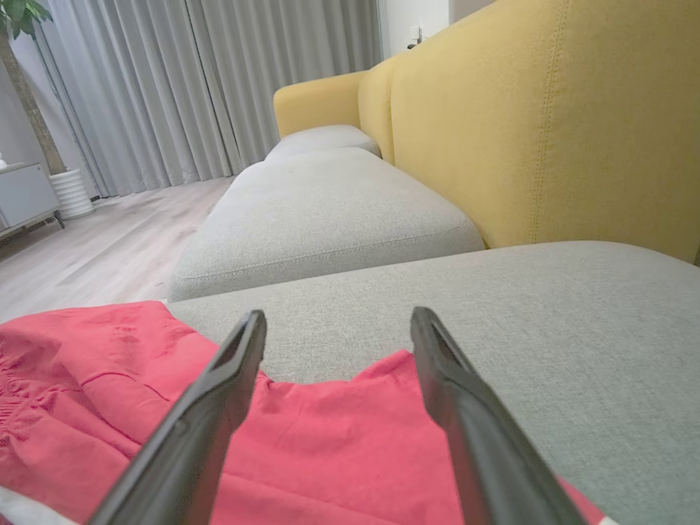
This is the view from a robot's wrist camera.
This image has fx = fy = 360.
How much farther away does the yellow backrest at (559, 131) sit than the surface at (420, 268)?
It's 0.088 metres deeper.
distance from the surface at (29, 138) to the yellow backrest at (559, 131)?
They're about 3.769 metres apart.
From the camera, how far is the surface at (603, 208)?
Estimated at 0.524 metres.
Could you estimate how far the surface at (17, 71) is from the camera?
The surface at (17, 71) sits about 2.523 metres away.
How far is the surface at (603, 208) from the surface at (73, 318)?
Around 0.650 metres, point to point.
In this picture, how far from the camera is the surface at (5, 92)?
Estimated at 2.640 metres.
